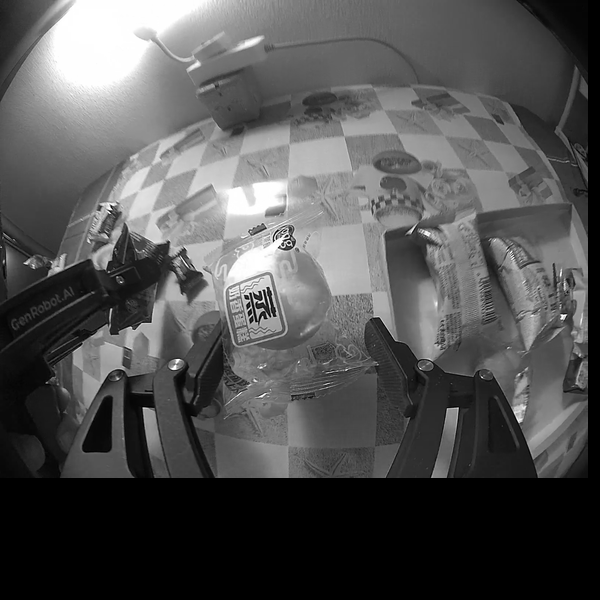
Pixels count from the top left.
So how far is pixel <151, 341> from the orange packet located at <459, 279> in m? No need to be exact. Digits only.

0.27

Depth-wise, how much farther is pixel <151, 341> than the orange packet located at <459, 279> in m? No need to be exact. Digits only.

0.08

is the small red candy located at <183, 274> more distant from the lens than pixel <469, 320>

yes

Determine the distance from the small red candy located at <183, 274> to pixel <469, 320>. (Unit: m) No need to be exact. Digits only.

0.23

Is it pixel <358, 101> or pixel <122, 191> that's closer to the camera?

pixel <358, 101>

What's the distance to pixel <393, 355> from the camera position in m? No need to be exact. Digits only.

0.08

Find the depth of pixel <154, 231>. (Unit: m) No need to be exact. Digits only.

0.25

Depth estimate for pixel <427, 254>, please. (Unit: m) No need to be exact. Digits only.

0.14

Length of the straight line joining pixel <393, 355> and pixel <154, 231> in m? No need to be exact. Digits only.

0.29

